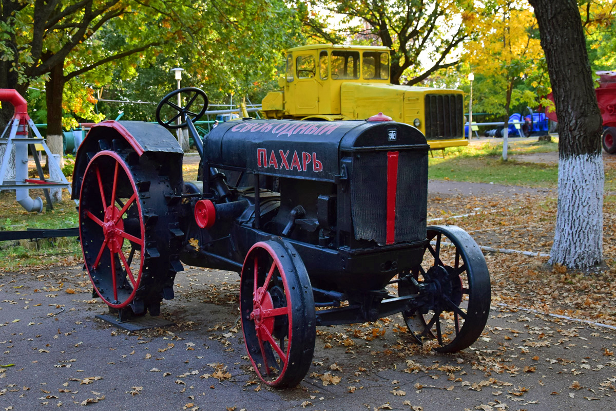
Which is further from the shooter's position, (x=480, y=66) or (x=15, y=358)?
(x=480, y=66)

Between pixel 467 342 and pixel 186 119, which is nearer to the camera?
pixel 467 342

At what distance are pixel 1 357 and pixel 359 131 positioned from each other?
322 centimetres

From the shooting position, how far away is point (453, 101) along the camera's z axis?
13914 millimetres

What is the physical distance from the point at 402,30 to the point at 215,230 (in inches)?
595

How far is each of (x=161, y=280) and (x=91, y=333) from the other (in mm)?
768

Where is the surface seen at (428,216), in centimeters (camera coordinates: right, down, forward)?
(221, 19, 1103)

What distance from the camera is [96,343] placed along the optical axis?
193 inches

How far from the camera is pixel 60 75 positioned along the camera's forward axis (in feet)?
51.1

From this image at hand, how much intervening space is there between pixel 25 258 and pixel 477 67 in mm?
14167

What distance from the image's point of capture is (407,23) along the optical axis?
18453 millimetres

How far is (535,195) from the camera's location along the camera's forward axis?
13.0 meters

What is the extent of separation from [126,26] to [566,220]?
12.8 metres

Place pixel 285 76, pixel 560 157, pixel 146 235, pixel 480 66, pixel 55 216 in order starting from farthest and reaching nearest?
pixel 480 66 → pixel 285 76 → pixel 55 216 → pixel 560 157 → pixel 146 235

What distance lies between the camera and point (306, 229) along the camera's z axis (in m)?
4.30

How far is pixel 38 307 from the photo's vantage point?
592 centimetres

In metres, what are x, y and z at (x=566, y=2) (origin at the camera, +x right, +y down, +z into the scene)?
(2.76, -2.16, 6.44)

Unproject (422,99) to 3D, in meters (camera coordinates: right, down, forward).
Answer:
(2.53, -2.34, 13.30)

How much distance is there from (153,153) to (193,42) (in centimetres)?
992

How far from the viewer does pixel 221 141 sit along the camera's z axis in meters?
5.22

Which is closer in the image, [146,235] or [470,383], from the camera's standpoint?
[470,383]

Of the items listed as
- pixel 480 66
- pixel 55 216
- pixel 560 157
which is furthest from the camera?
pixel 480 66

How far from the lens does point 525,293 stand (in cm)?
625
